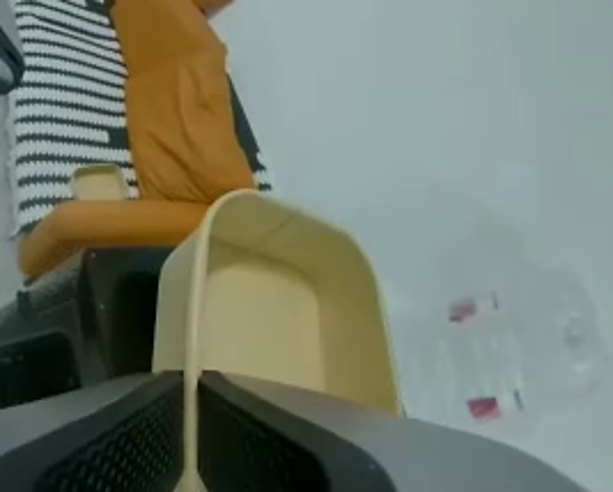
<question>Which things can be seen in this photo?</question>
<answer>A large pale yellow container, a smaller pale yellow item, orange fabric, a black and white striped textile, clear plastic items with red parts, a black object and parts of a gripper.</answer>
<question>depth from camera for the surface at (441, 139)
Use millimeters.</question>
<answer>881</answer>
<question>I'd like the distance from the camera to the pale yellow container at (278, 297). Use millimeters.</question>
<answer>177</answer>
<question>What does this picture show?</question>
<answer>A pale yellow open container is seen close up by the dark gripper at the bottom, with orange fabric and a striped textile at the upper left and clear plastic items with red parts on a white surface at the right.</answer>
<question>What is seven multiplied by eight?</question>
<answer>Seven multiplied by eight is 56.</answer>
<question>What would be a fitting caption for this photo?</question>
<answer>A gripper's view of a pale yellow container above a white surface.</answer>
